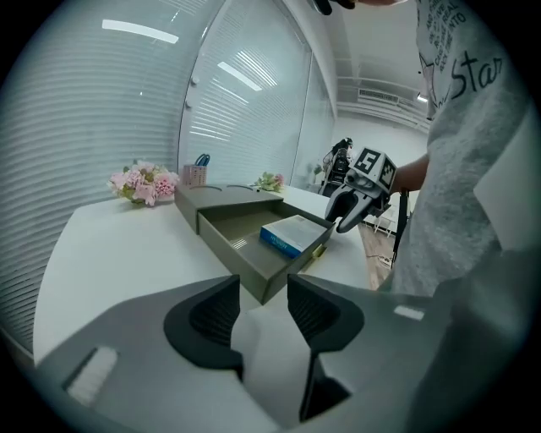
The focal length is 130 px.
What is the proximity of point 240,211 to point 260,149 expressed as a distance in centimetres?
65.6

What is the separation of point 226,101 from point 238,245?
25.19 inches

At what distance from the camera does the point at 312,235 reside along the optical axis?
0.227 metres

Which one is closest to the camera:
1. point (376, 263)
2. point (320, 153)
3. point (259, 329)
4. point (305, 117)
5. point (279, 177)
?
point (259, 329)

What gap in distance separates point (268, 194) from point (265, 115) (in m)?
0.660

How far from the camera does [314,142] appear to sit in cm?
162.4

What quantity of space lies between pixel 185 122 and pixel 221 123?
0.178 meters

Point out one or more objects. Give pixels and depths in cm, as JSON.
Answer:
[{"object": "pen cup", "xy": [195, 173], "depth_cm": 38.0}]

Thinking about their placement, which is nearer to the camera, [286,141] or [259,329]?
[259,329]

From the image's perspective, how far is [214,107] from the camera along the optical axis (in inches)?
16.48

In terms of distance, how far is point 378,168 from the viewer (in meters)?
0.199

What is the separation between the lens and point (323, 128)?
187.4cm

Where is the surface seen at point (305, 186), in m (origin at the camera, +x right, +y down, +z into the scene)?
(0.581, -0.446, 1.927)

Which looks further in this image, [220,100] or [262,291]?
[220,100]

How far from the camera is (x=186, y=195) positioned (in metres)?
0.223

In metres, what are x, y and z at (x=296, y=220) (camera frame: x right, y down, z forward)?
(0.062, 0.012, 0.280)

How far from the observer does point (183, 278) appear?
0.113 meters

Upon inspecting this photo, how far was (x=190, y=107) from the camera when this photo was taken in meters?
0.340
